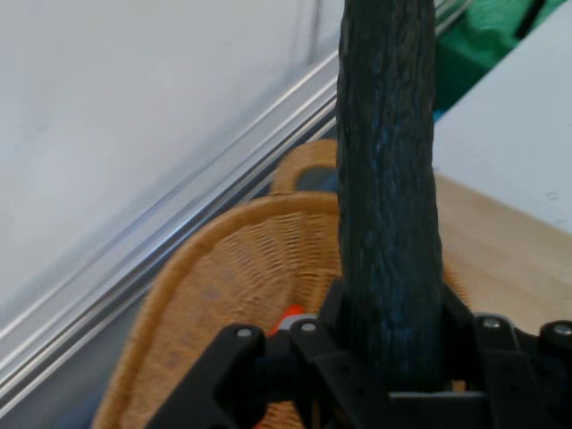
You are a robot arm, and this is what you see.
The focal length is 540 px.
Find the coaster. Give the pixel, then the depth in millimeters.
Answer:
Can't see any coaster
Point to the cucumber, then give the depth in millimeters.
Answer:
(389, 206), 142 mm
